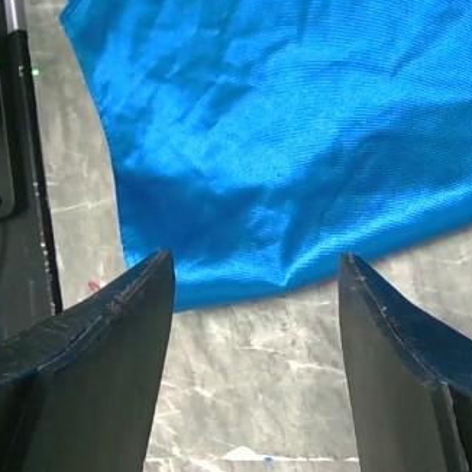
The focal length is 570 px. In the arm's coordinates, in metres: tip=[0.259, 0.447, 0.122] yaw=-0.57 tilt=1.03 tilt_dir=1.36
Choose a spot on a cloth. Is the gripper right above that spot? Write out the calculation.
Cloth: pixel (364, 54)
Going straight down, the gripper lands at: (382, 254)
Gap right in the image ~ -0.008 m
Gap up in the image ~ 0.084 m
Image right, in the arm's axes = (cos(yaw), sin(yaw)) = (cos(-0.57), sin(-0.57)) = (0.842, -0.540)
Image up, in the arm's axes = (-sin(yaw), cos(yaw)) = (0.540, 0.842)
Move = gap right * image right + gap up * image up = -0.008 * (0.842, -0.540) + 0.084 * (0.540, 0.842) = (0.039, 0.075) m
Goal = tip + move = (0.259, 0.447) + (0.039, 0.075) = (0.298, 0.522) m
Length of the move = sqrt(0.039**2 + 0.075**2) = 0.085 m
Lined up (within 0.02 m)? 0.085 >= 0.02, so no
